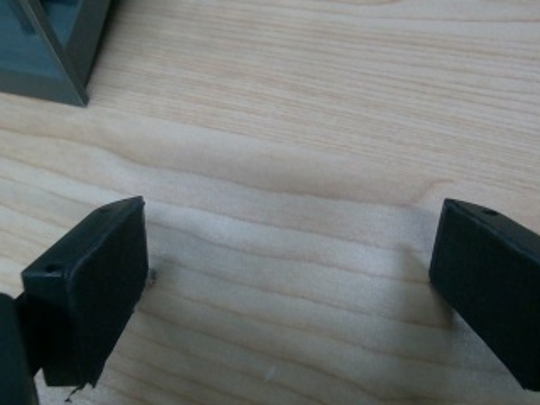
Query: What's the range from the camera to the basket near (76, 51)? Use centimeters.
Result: Roughly 12.8 centimeters
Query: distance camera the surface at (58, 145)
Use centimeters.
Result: Roughly 12.2 centimeters
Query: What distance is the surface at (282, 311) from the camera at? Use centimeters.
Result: Roughly 9.8 centimeters
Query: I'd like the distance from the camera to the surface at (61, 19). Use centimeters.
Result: Roughly 12.6 centimeters
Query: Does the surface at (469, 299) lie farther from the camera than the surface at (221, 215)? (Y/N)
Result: N
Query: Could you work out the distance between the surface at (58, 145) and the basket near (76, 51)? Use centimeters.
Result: Roughly 3.6 centimeters
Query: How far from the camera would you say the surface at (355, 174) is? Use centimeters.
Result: Roughly 11.9 centimeters
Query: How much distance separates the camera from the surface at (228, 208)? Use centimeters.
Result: Roughly 11.2 centimeters
